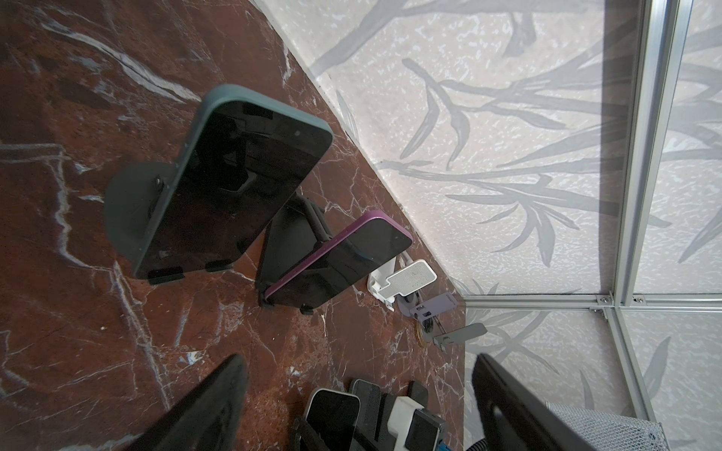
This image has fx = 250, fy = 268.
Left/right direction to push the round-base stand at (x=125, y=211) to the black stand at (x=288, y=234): right.
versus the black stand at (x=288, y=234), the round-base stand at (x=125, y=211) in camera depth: closer
